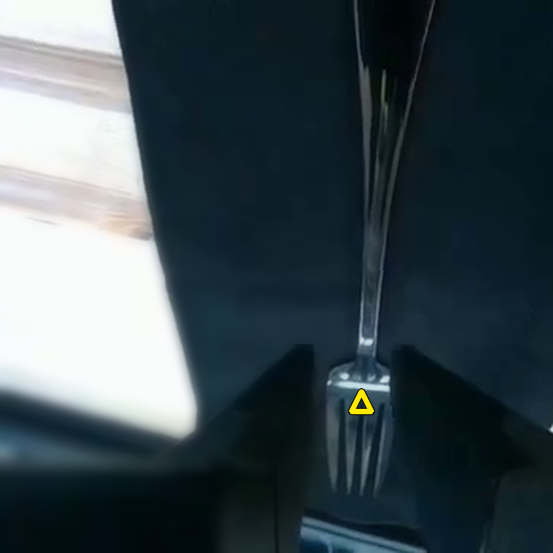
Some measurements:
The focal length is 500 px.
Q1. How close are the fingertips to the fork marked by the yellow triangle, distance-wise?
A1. Around 57 millimeters, I'd say.

